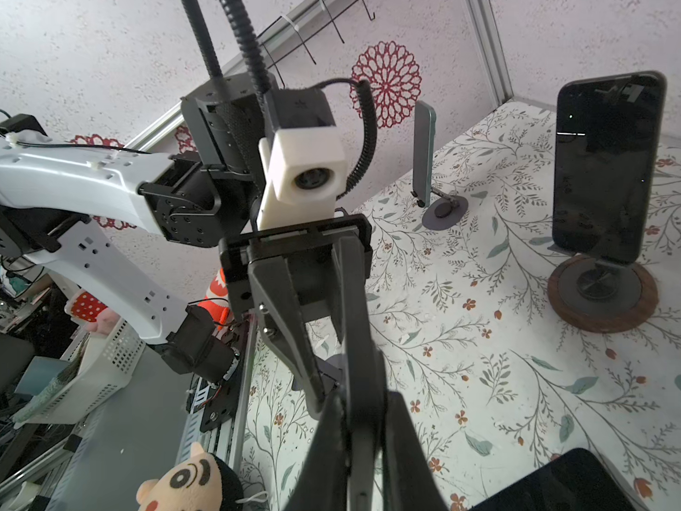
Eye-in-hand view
> The phone near (609,111) length?
[A] 47 mm
[B] 83 mm
[C] 145 mm
C
> Checking: how far is the phone near (609,111) from my camera right now?
[A] 242 mm
[B] 428 mm
[C] 759 mm
A
